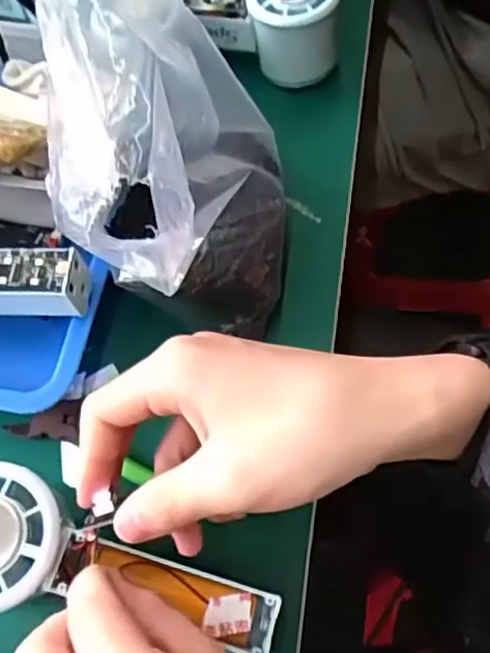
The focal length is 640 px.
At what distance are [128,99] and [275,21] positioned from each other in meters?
0.207

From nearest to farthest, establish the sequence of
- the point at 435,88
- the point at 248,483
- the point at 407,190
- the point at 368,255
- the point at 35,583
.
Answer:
the point at 248,483 < the point at 35,583 < the point at 435,88 < the point at 407,190 < the point at 368,255

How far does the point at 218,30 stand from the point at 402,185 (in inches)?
12.04

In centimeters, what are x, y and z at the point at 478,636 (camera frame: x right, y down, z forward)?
(12.2, 16.2, 34.7)

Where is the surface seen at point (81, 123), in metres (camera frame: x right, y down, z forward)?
(-0.057, -0.071, 0.219)

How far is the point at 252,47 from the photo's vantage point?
1.401 ft

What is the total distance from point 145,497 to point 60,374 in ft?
0.320

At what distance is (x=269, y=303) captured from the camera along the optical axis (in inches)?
13.53

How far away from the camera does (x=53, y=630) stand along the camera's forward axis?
229mm

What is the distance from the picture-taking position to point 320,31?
0.393 metres

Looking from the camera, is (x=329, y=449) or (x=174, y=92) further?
(x=174, y=92)

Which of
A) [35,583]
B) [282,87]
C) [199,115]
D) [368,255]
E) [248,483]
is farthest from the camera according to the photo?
[368,255]

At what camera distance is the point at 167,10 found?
28.1 cm

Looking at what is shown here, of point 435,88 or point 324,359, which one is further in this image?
point 435,88

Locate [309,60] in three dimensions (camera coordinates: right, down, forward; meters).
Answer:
(0.042, -0.172, 0.409)

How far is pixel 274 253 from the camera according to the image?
341 millimetres

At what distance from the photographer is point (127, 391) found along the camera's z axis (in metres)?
0.252

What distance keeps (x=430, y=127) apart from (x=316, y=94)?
21.1cm

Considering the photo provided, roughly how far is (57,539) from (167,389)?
82 millimetres

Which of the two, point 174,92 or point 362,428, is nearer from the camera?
point 362,428

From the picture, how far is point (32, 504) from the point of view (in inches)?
10.58

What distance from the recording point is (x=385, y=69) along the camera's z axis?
2.169ft

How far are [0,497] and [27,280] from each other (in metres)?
0.102
